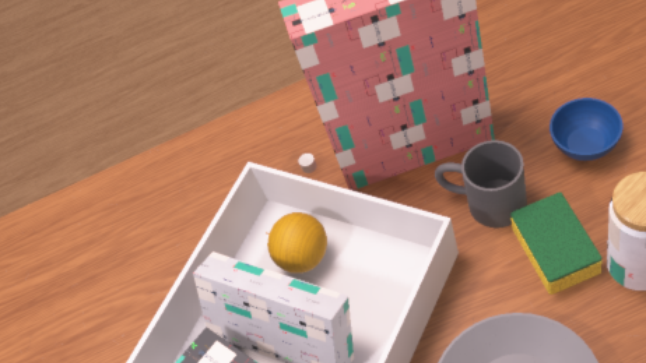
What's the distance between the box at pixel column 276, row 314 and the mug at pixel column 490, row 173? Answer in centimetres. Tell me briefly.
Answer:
Close to 31.0 centimeters.
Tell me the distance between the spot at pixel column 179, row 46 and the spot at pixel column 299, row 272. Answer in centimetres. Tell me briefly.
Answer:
Straight line: 180.7 centimeters.
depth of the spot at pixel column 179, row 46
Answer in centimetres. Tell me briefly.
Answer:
272.6 centimeters or so.
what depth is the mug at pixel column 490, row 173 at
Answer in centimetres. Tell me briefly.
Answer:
The depth is 105.7 centimeters.
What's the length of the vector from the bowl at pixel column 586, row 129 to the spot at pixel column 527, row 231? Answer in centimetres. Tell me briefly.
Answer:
They're about 17.9 centimeters apart.
